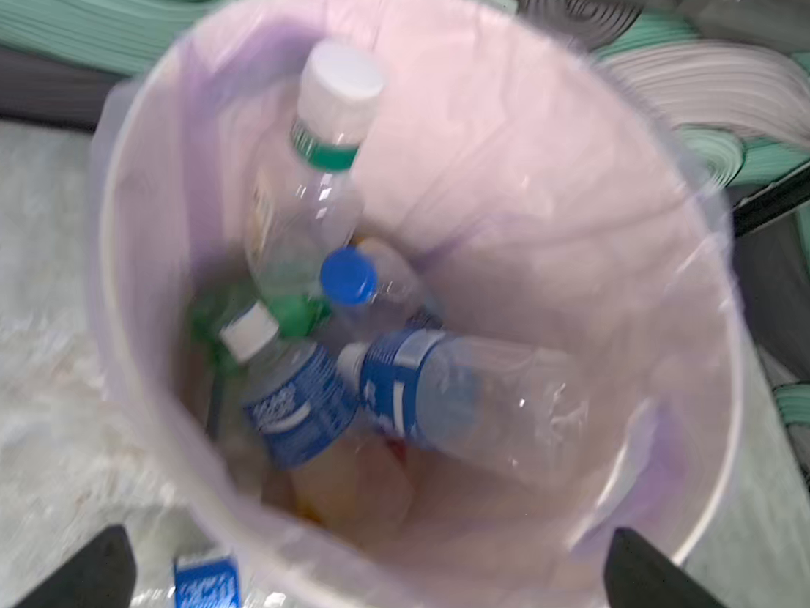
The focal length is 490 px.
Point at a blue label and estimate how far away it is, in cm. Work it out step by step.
Position in the image: (307, 411)
Endpoints: (266, 443), (341, 381)
Size in the image = √((341 - 266)² + (443 - 381)²) = 97 px
Real size ≈ 5.6 cm
Distance from the camera = focal length · real size / size in the image = 490 · 5.6 / 97 = 28.3 cm
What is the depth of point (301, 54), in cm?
25.1
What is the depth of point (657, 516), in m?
0.183
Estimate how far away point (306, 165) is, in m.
0.260
